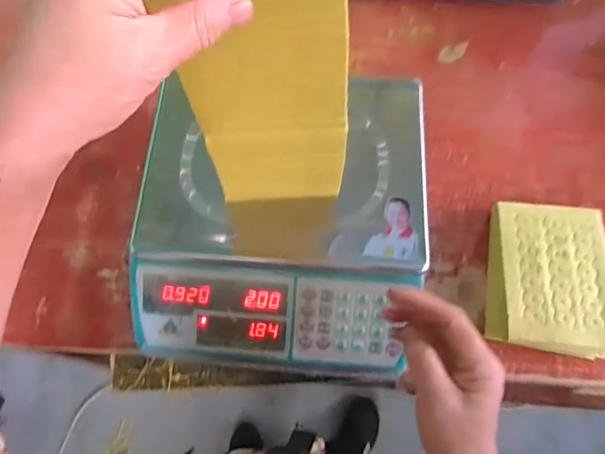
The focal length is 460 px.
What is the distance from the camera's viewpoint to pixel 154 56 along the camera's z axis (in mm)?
209

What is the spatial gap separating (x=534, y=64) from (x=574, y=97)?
73mm

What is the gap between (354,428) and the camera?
1264 millimetres

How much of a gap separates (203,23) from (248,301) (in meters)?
0.313

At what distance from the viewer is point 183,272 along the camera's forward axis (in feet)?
1.556

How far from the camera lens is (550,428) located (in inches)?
51.36

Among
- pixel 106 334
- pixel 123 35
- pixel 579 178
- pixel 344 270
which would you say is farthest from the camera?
pixel 579 178

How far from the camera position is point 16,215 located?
0.228 m

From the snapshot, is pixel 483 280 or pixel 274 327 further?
pixel 483 280

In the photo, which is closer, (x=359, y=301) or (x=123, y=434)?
(x=359, y=301)

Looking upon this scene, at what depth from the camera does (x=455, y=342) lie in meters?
0.345

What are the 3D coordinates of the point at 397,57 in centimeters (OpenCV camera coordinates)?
(13.5, -24.1, 66.4)

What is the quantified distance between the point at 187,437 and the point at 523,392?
2.862ft

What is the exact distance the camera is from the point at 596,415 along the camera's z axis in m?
1.308

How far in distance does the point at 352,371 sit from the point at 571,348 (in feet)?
0.745

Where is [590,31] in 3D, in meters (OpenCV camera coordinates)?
(0.417, -0.284, 0.688)

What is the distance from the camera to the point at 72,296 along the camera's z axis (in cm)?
53.0

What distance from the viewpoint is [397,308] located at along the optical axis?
37.4cm

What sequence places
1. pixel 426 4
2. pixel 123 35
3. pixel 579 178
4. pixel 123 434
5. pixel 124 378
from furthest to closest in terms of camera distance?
pixel 123 434 → pixel 124 378 → pixel 426 4 → pixel 579 178 → pixel 123 35

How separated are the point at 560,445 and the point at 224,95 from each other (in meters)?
1.409

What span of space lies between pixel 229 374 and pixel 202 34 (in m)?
0.890

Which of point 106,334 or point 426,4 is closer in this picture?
point 106,334

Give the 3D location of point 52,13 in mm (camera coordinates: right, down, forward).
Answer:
(-103, -88, 186)
